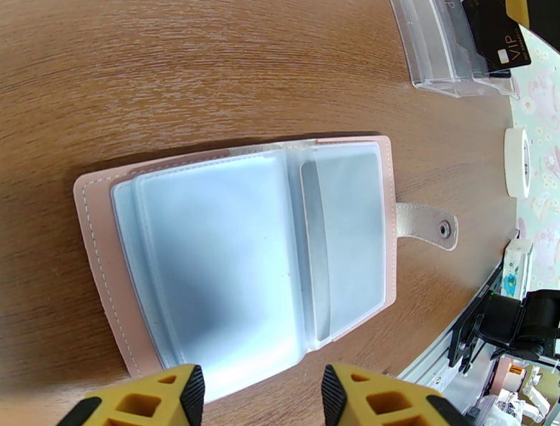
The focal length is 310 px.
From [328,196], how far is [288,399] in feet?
0.366

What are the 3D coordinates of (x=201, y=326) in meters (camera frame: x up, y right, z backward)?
(-0.042, -0.029, -0.104)

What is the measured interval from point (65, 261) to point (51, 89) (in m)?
0.060

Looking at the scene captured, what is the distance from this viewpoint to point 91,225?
0.277 feet

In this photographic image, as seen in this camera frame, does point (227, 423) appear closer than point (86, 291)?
No

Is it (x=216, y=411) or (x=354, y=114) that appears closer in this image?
(x=216, y=411)

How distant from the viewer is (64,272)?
0.081m

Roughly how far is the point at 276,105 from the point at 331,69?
0.138 ft

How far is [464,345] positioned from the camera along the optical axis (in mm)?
280

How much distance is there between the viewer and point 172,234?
0.096 meters

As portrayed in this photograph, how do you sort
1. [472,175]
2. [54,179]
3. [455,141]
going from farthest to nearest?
[472,175]
[455,141]
[54,179]

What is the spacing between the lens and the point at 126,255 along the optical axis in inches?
3.52

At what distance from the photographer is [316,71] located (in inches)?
5.26

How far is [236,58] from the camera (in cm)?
11.0

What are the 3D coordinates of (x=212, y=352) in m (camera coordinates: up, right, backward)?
(-0.055, -0.026, -0.108)

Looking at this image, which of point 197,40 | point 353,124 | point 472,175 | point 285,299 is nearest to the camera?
point 197,40

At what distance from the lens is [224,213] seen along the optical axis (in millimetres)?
105

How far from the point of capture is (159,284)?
3.73 inches

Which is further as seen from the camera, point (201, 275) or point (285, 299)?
point (285, 299)

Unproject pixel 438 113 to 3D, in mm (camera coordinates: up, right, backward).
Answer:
(80, 127, -207)

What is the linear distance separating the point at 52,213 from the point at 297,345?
116mm

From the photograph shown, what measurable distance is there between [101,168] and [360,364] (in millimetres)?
184

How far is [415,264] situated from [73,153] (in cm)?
21.2
